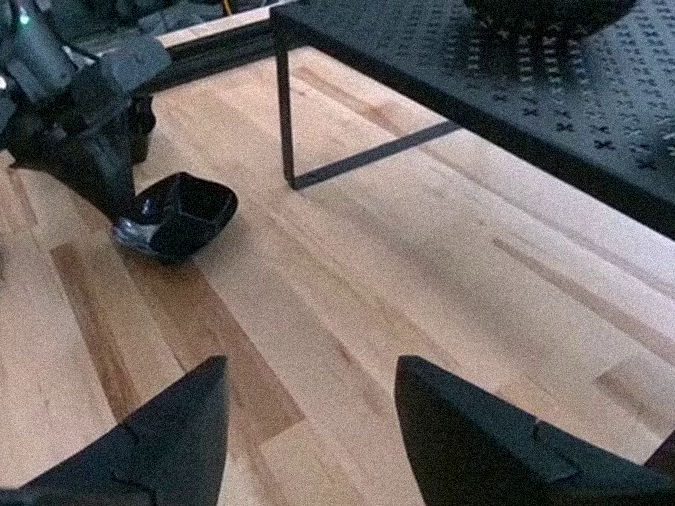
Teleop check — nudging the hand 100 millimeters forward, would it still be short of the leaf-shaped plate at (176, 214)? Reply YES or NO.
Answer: YES
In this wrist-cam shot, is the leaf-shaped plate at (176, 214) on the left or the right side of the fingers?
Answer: left
